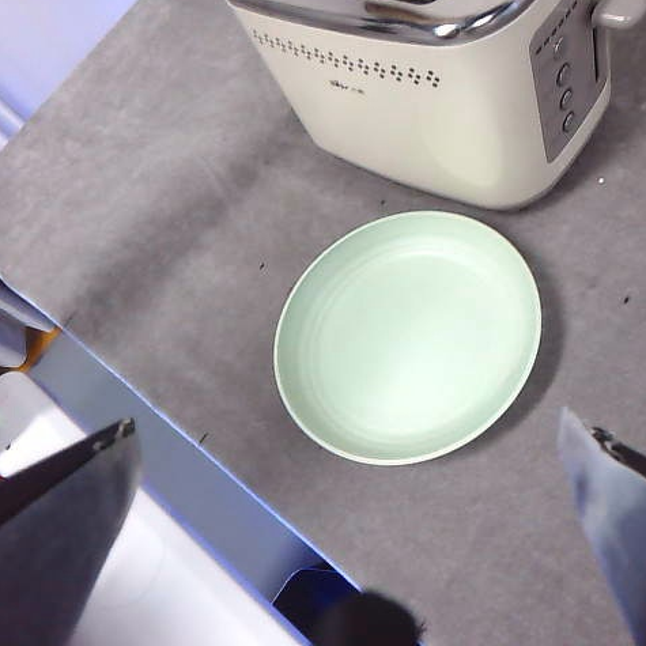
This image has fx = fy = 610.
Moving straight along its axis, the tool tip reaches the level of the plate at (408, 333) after 30.4 centimetres.
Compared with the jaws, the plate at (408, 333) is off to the right.
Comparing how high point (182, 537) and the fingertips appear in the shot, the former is lower.
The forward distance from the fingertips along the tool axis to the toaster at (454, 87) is 27.0 centimetres.
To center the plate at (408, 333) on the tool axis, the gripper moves 4.0 centimetres right and 10.3 centimetres down.
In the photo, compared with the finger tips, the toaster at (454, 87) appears higher.
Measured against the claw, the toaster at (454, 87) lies right.
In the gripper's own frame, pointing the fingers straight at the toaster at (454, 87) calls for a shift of 5.9 centimetres right and 6.8 centimetres up.
